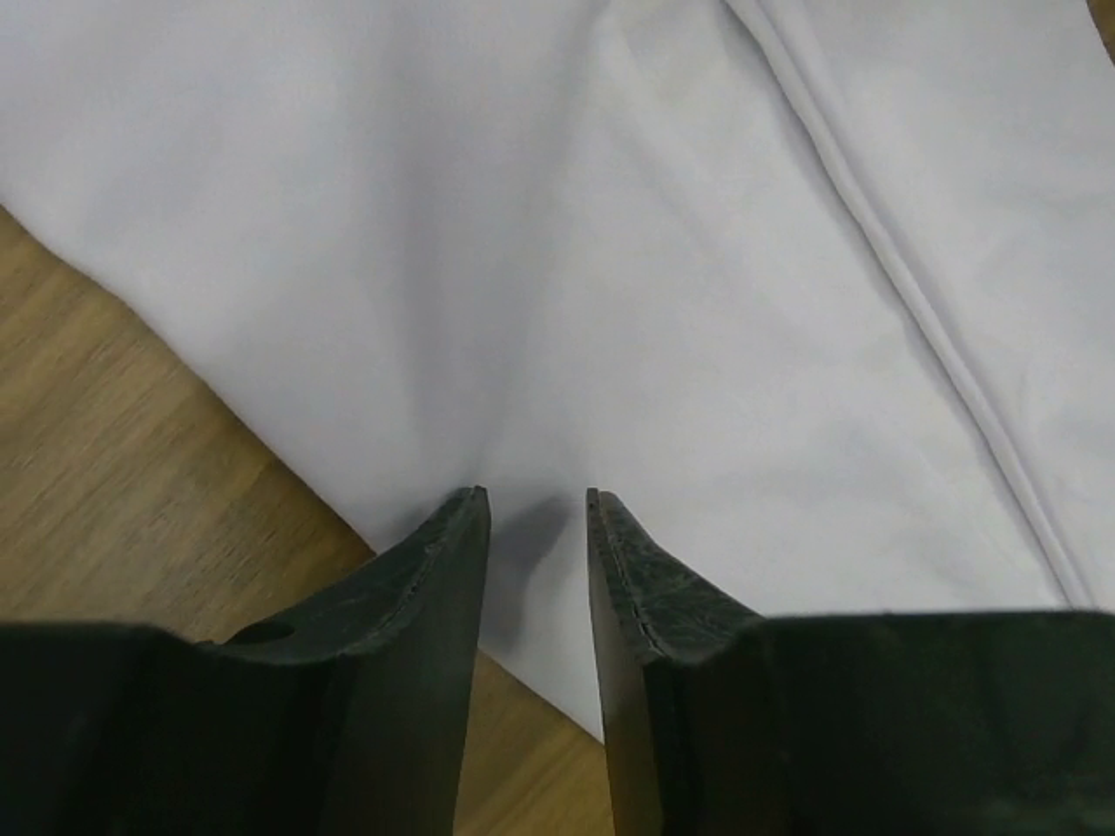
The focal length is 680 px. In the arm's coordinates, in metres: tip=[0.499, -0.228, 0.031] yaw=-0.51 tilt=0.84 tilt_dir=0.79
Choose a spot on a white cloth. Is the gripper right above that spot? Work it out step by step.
White cloth: at (535, 251)
Spot straight below the gripper: (528, 496)
Gap right in the picture ≈ 0.001 m
Gap up in the picture ≈ 0.055 m
Picture right, in the arm's axes = (cos(yaw), sin(yaw)) = (cos(-0.51), sin(-0.51)) = (0.873, -0.488)
Picture up, in the arm's axes = (-sin(yaw), cos(yaw)) = (0.488, 0.873)
Move = gap right × picture right + gap up × picture up = 0.001 × (0.873, -0.488) + 0.055 × (0.488, 0.873) = (0.028, 0.048) m
Goal = tip + move = (0.499, -0.228) + (0.028, 0.048) = (0.527, -0.180) m
Distance to move = √(0.028² + 0.048²) = 0.056 m
Lined up (within 0.02 m)? 0.056 ≥ 0.02, so no
